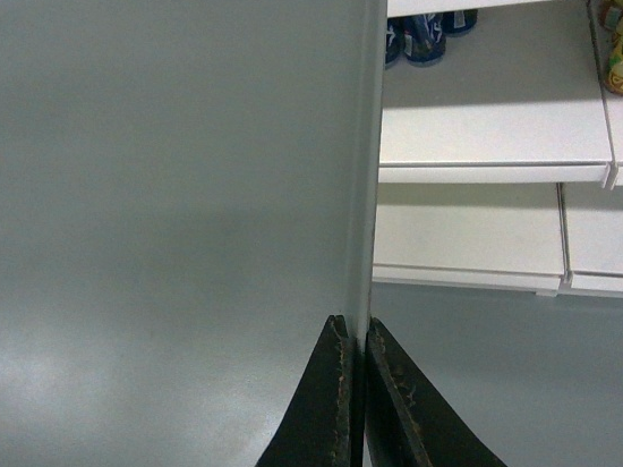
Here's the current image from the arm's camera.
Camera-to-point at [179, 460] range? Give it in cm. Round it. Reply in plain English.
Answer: In camera coordinates, the point at [179, 460] has a depth of 11 centimetres.
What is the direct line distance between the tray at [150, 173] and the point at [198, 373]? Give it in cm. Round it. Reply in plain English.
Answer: The estimated distance from the point at [198, 373] to the tray at [150, 173] is 7 centimetres.
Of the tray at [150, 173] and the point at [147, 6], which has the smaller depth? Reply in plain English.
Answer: Looking at the tray at [150, 173] and the point at [147, 6], the camera sits closer to the tray at [150, 173].
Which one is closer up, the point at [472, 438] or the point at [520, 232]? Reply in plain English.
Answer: Comparing how far the point at [472, 438] and the point at [520, 232] are from the camera, the nearer is the point at [472, 438].
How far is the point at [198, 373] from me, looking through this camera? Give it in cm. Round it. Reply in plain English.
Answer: The point at [198, 373] lies at roughly 11 centimetres from the camera.
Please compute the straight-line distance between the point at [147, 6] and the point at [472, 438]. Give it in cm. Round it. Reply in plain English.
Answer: The distance separating the point at [147, 6] and the point at [472, 438] is roughly 18 centimetres.
